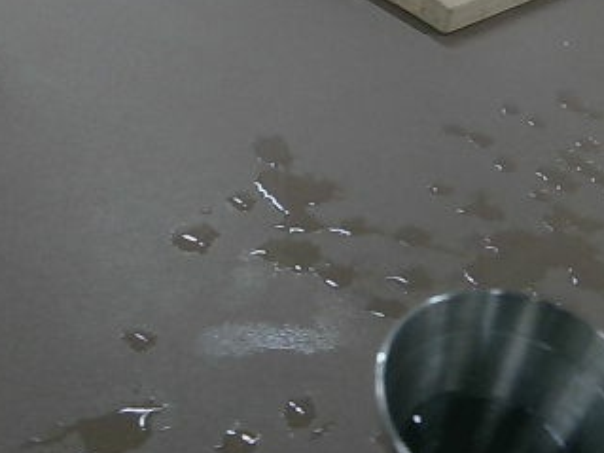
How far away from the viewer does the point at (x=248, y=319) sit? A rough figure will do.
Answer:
roughly 30 centimetres
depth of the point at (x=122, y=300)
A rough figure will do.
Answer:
roughly 31 centimetres
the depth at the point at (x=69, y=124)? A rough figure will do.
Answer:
roughly 37 centimetres
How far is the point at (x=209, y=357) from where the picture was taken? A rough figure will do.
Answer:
roughly 29 centimetres
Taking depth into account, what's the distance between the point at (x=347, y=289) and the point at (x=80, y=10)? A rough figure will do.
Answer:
roughly 22 centimetres
